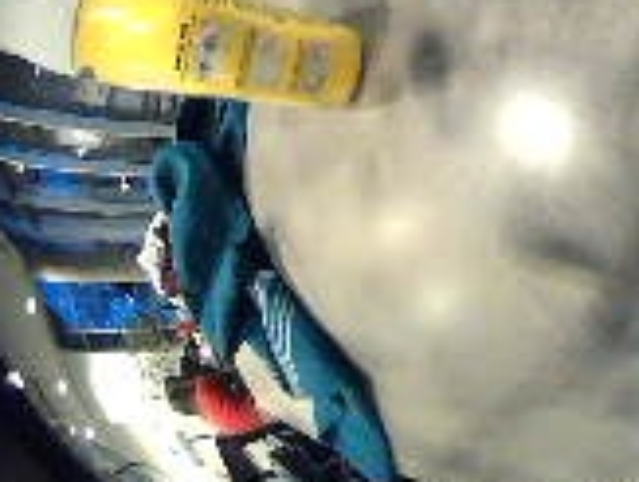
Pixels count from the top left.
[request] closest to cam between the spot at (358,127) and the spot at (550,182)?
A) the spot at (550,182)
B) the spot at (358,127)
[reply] A
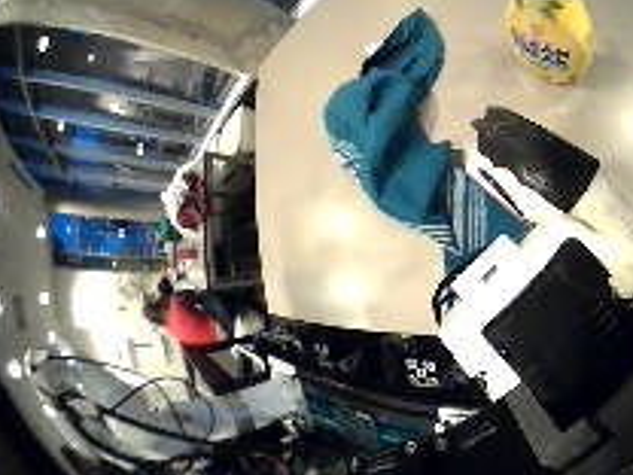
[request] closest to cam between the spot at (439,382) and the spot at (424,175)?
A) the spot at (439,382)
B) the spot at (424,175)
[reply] B
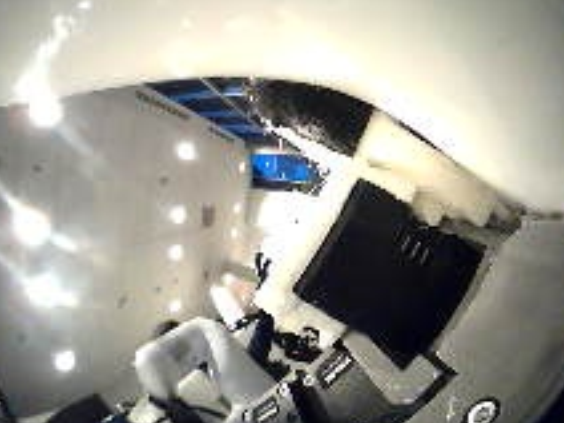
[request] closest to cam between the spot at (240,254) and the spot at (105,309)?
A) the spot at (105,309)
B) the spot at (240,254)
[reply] A
